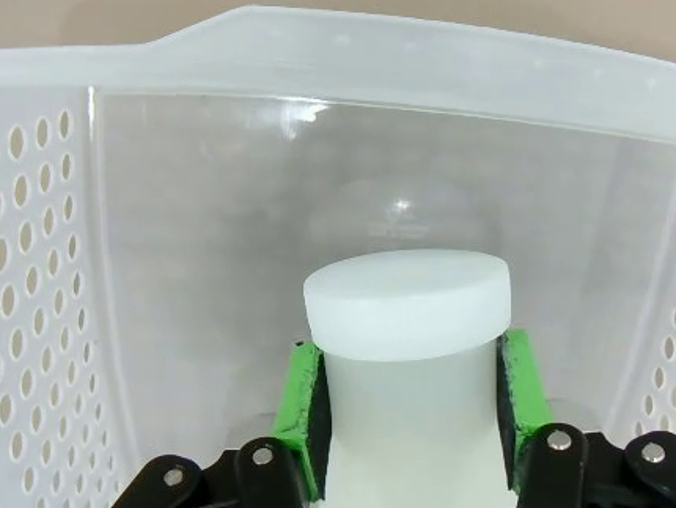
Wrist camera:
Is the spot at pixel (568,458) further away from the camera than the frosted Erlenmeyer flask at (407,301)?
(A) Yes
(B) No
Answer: (B)
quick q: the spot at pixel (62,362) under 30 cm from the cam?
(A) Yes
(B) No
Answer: (A)
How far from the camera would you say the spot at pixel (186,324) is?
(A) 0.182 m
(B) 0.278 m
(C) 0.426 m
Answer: (A)
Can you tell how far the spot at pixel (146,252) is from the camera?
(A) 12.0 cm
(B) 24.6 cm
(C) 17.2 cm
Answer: (C)
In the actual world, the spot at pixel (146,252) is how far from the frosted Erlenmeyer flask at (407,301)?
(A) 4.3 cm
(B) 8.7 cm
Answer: (B)
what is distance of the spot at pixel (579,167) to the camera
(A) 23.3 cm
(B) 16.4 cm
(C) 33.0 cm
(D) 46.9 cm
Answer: (B)
